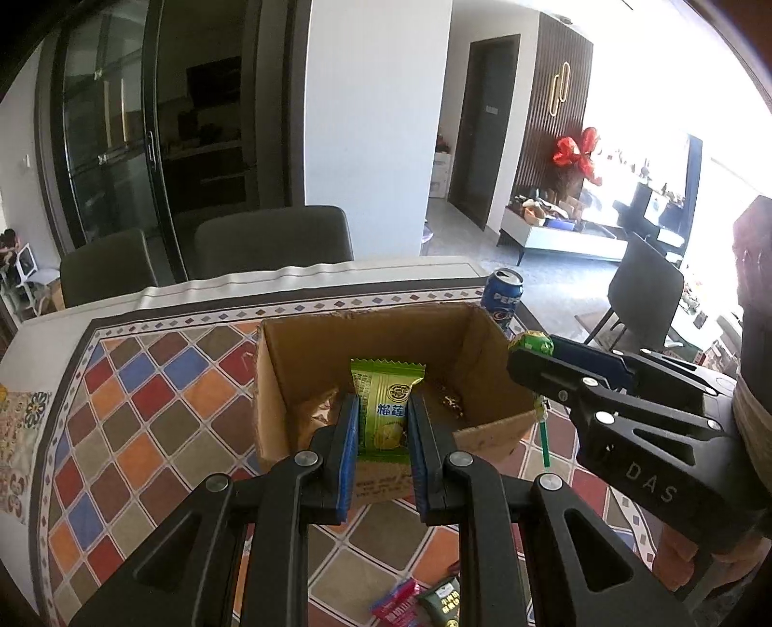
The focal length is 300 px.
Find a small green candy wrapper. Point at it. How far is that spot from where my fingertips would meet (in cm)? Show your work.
Where the fingertips would meet: pixel (382, 405), depth ≈ 13.1 cm
Small green candy wrapper: pixel (384, 384), depth ≈ 11.9 cm
Ahead = object depth - fingertip depth = 11.9 - 13.1 = -1.2 cm
Right of the fingertips ≈ 0.1 cm
Down from the fingertips ≈ -1.2 cm
Total distance = sqrt(ahead^2 + right^2 + down^2) = sqrt((-1.2)^2 + 0.1^2 + (-1.2)^2) = 1.7 cm
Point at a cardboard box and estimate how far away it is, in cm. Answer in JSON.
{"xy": [304, 356], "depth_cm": 29.7}
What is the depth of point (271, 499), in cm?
6.1
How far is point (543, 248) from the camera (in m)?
2.123
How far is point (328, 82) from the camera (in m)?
0.855
